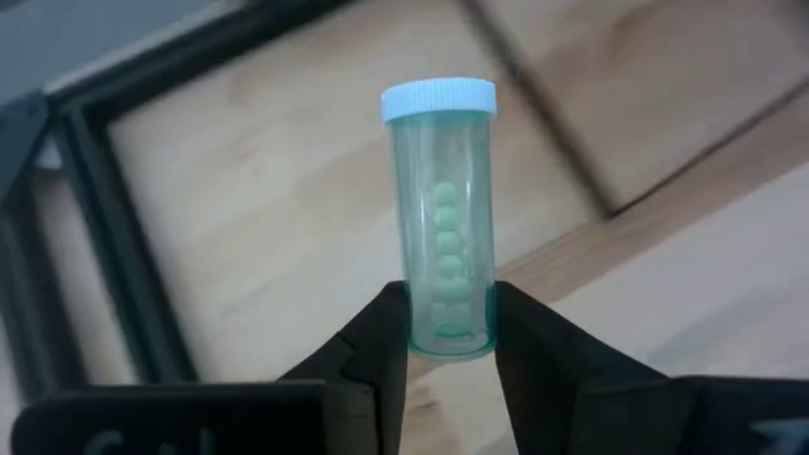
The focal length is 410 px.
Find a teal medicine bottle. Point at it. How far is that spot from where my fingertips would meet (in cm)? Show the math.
Where the fingertips would meet: pixel (446, 303), depth ≈ 11.0 cm
Teal medicine bottle: pixel (439, 111), depth ≈ 9.1 cm
Forward = object depth - fingertip depth = 9.1 - 11.0 = -1.9 cm
Right of the fingertips ≈ -0.3 cm
Down from the fingertips ≈ -4.6 cm
Straight-line distance = √(forward² + right² + down²) = √((-1.9)² + (-0.3)² + (-4.6)²) = 5.0 cm
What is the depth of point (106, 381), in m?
0.21
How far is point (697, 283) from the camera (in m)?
0.22
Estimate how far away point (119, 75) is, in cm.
24.5
